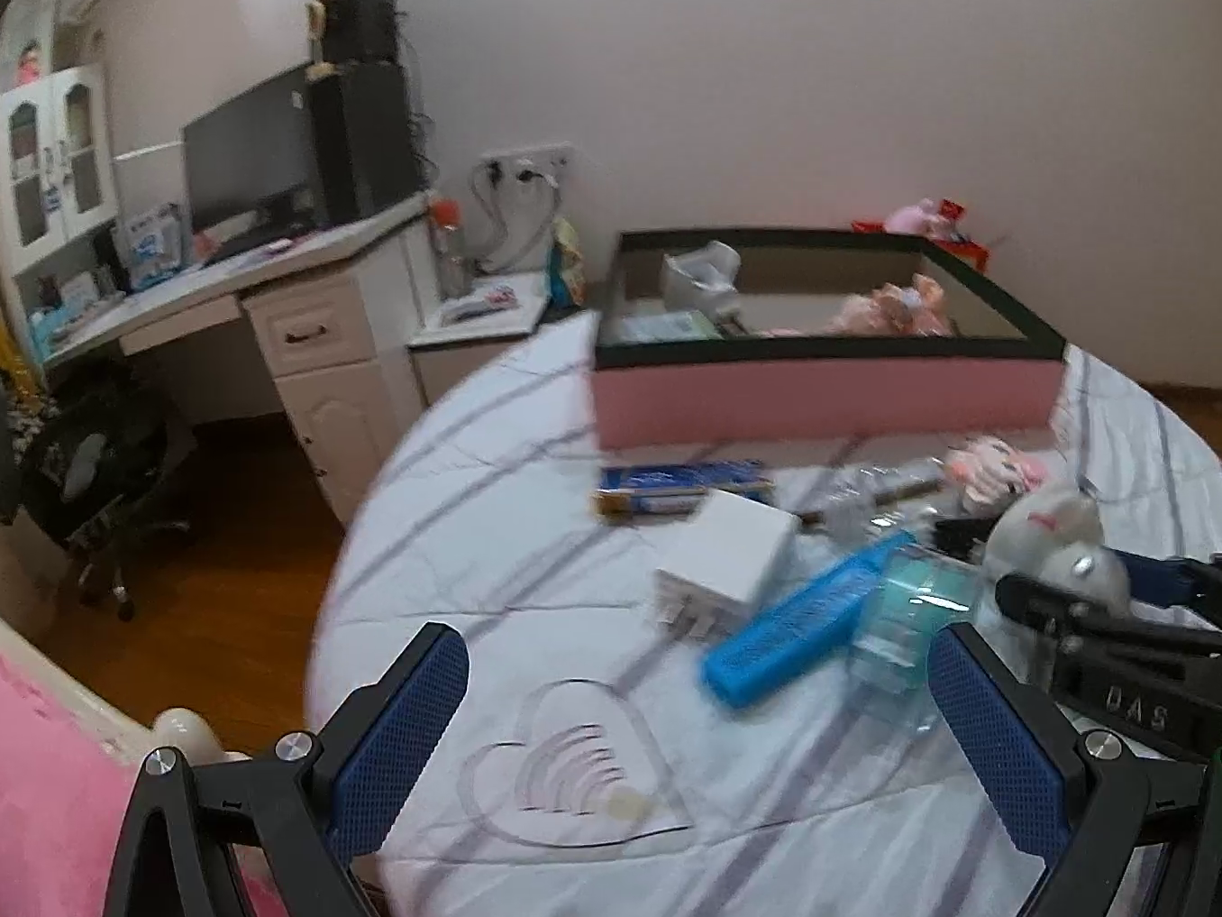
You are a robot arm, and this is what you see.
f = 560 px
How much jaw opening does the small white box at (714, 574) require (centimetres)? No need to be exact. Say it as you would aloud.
four centimetres
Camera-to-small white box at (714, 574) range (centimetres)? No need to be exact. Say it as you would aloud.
nineteen centimetres
